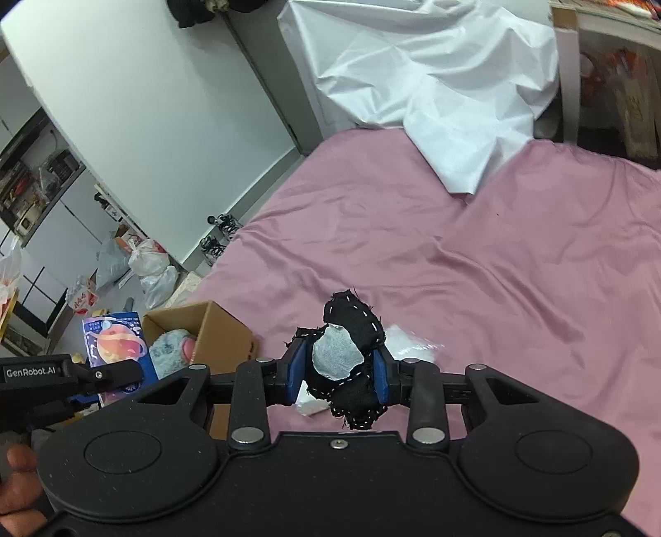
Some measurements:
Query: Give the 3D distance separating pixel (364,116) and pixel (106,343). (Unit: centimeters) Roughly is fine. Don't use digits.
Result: fifty-nine centimetres
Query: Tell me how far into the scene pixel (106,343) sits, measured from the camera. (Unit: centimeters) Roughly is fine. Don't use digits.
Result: seventeen centimetres
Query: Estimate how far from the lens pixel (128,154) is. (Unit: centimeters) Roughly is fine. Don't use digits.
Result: one hundred one centimetres
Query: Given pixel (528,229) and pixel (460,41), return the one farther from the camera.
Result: pixel (460,41)
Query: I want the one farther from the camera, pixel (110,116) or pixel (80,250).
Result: pixel (80,250)
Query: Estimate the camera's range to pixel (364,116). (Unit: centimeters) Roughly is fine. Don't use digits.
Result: fifty-seven centimetres
